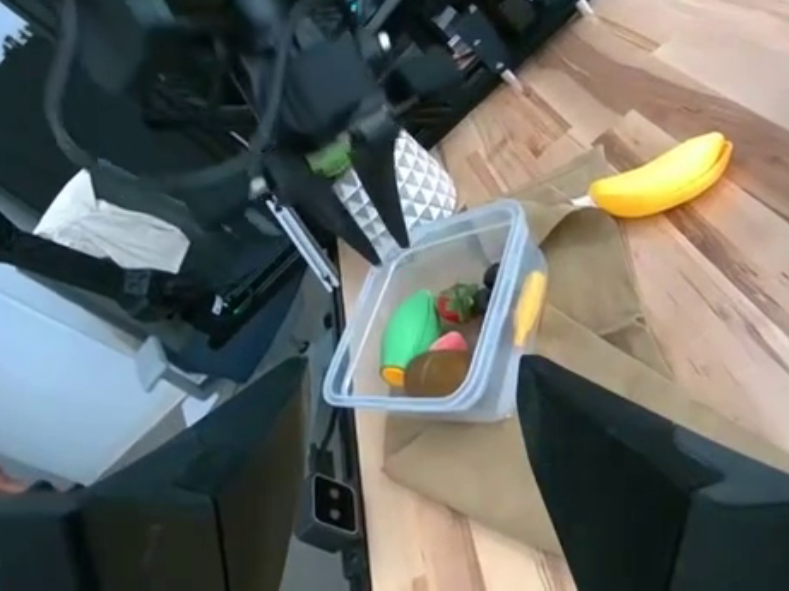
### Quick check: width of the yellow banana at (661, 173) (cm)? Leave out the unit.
3.6

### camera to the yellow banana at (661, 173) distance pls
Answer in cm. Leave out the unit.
37.9

